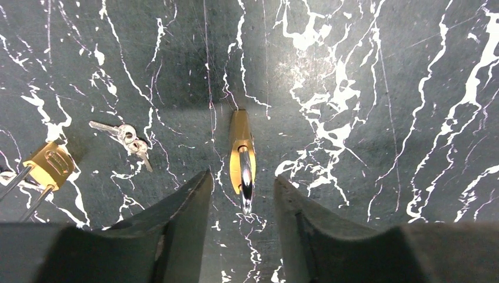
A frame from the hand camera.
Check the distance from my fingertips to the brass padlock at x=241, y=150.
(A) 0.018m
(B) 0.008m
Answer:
(A) 0.018m
